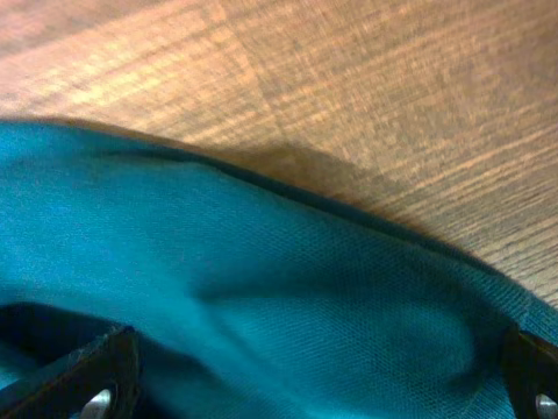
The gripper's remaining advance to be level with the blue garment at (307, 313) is 0.015 metres.
